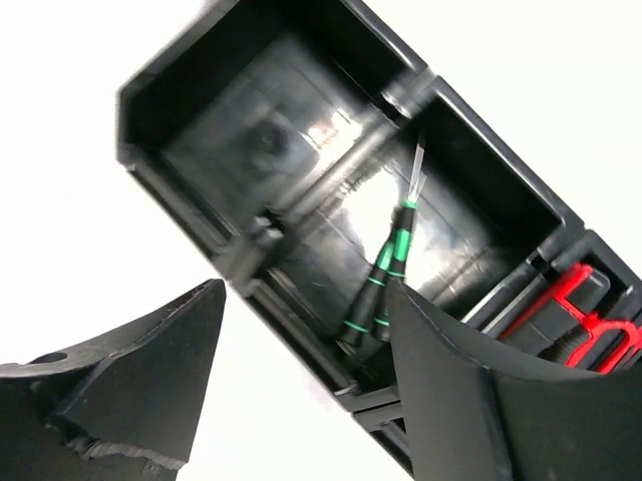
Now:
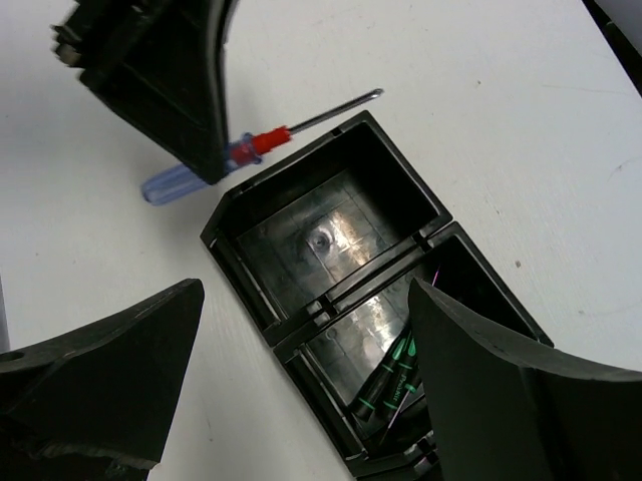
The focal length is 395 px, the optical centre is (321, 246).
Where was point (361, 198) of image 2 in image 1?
[318, 75]
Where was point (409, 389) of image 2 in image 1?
hidden
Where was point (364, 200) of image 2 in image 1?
[320, 76]
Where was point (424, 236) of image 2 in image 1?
[395, 104]
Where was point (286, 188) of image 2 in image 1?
[209, 74]
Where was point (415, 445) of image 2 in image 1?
hidden
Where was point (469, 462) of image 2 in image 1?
on the gripper
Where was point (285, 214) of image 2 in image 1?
[222, 113]
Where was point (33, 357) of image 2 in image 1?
on the gripper
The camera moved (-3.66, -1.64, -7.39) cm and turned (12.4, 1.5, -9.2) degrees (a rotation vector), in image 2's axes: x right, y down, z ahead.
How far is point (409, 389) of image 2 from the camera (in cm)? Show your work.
Same point in image 1: hidden, so can't triangulate
Depth ~ 32.2 cm
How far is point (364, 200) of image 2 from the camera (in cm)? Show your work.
Same point in image 1: (320, 76)
Lens distortion: small
Corrected for the turn = (320, 76) rotated by (-12.4, -1.5, 9.2) degrees = (329, 171)
Shift in x = 329 - 364 = -35 px
Pixels from centre = 329 - 321 = 8 px
Depth = (focal length * move right - pixels from centre * move ahead) / shift = (395 * (-3.66) - 8 * (-7.39)) / (-35) = (-1445.7 - (-59.12)) / (-35) = -1386.58 / (-35) = 39.6 cm
